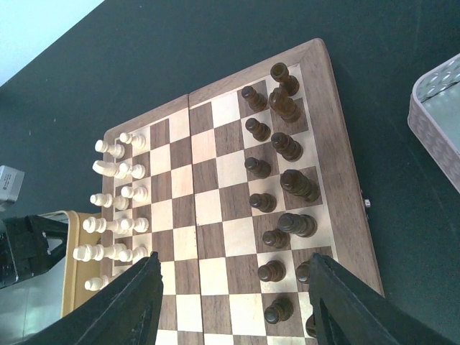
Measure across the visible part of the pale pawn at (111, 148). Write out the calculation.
Actual span ≈ 3.2 cm
Endpoints: (96, 144), (124, 153)
Apparent span = √((124 − 96)² + (153 − 144)²) = 29 px
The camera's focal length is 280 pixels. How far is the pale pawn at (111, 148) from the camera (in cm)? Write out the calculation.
Distance from the camera = focal length × actual span / apparent span = 280 × 3.2 / 29 = 30.9 cm
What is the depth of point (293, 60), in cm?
24.8
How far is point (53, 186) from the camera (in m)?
0.459
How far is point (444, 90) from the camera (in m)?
0.201
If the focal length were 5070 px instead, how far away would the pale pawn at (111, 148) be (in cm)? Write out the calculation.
Distance from the camera = focal length × actual span / apparent span = 5070 × 3.2 / 29 = 559.4 cm
